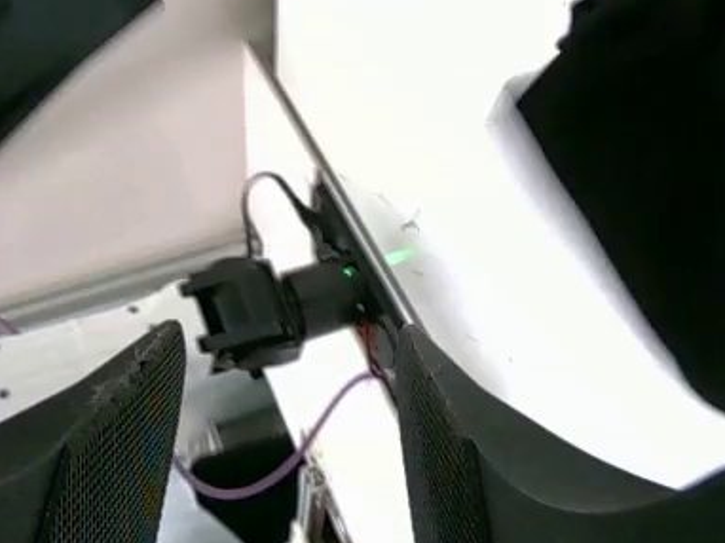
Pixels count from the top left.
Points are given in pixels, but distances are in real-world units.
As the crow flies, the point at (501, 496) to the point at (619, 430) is 32.6 centimeters.
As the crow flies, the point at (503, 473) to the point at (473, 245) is 38.2 centimeters.
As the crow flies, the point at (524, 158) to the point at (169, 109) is 52.1 centimeters.
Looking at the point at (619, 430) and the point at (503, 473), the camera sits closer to the point at (503, 473).
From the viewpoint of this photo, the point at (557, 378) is 41.0 centimeters away.
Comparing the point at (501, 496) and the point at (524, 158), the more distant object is the point at (524, 158).
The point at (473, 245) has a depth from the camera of 45.3 centimeters.
